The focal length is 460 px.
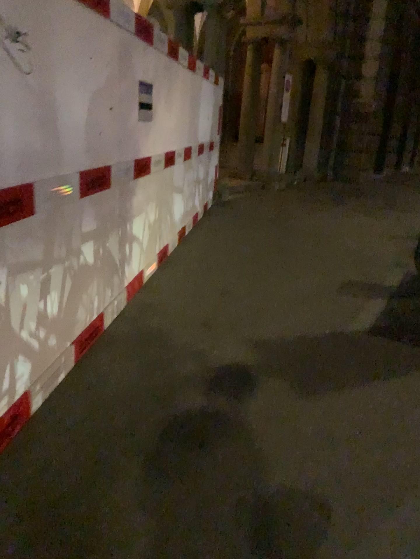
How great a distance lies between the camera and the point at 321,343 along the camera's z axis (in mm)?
3303

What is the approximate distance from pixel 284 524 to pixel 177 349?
4.72 ft

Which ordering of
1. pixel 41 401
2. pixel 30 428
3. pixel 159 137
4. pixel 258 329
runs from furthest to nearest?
pixel 159 137
pixel 258 329
pixel 41 401
pixel 30 428

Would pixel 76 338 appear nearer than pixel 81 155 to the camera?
No

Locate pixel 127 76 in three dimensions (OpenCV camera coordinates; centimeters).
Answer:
(-56, -134, 314)

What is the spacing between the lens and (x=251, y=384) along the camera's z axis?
8.83 ft

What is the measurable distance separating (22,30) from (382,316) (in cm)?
341

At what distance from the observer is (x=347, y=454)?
217 centimetres

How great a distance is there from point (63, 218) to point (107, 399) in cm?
98

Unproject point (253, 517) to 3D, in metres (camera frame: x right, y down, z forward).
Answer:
(0.17, 0.94, 1.78)

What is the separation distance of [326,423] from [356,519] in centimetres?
61

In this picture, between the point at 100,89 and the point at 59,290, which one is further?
the point at 100,89

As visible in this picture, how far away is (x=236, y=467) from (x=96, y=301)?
1.57 m

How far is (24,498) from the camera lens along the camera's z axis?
1798 millimetres

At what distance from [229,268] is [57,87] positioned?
3.51 m

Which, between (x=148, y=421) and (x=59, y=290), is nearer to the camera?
(x=148, y=421)

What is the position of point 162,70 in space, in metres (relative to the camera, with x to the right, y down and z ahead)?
(-0.42, -1.82, 4.13)

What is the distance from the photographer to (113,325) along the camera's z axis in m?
3.31

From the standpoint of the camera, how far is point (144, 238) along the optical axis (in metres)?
4.18

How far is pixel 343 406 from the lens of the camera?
8.36 ft

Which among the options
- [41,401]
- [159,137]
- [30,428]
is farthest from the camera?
[159,137]

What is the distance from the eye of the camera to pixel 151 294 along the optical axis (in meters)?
3.90

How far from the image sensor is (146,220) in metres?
4.16
